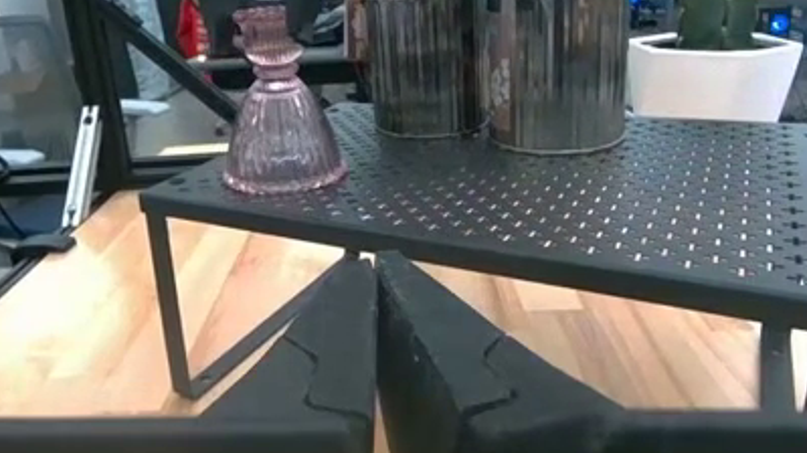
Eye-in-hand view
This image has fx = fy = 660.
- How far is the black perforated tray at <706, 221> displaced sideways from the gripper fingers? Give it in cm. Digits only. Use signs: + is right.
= 14.6
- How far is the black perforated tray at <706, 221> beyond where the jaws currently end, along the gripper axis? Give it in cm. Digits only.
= 14.1
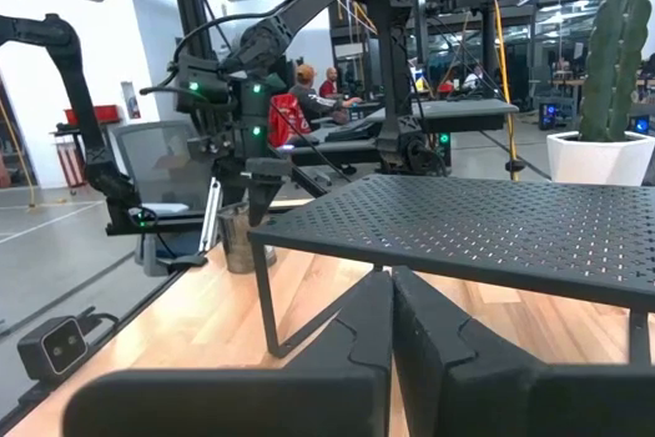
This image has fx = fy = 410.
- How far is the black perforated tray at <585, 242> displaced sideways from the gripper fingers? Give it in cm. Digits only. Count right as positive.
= 14.3
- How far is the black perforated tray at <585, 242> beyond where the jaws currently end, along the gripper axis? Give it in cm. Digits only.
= 14.9
